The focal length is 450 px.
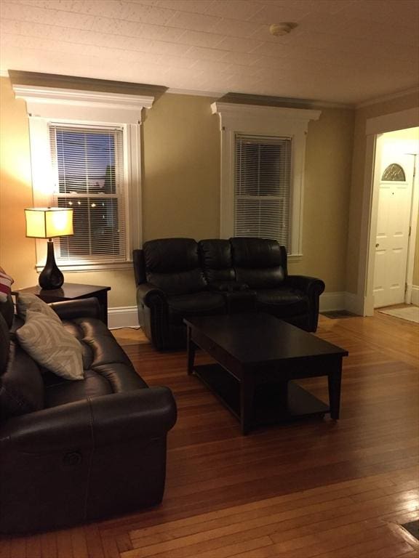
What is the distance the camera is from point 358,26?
3.11m

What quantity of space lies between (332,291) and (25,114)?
13.7 ft

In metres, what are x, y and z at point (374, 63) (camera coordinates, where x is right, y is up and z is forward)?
(1.44, 1.87, 3.92)

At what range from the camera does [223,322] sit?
11.4 ft

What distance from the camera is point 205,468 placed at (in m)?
2.39

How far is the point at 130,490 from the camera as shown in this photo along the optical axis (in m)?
1.97

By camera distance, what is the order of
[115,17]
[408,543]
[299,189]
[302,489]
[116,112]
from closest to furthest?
[408,543] → [302,489] → [115,17] → [116,112] → [299,189]

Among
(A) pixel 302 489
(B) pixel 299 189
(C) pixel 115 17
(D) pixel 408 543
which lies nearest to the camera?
(D) pixel 408 543

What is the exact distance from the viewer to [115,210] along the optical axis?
4.87 meters

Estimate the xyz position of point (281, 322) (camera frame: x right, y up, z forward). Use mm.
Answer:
(559, -344, 3521)

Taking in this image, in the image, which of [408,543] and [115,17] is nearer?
[408,543]

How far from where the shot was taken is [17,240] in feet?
14.8

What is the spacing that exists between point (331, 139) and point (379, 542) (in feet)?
15.7

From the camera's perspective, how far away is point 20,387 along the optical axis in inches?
72.4

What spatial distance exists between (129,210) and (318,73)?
7.60ft

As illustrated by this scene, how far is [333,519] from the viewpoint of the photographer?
6.57 feet

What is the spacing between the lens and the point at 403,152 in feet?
19.6

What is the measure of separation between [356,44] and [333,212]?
258 cm

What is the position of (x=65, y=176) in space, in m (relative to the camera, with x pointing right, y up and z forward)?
(-1.47, 1.05, 4.61)

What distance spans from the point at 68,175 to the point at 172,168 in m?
1.11

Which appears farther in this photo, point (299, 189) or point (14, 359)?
point (299, 189)

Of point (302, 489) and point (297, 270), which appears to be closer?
point (302, 489)

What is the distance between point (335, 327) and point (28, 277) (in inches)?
133
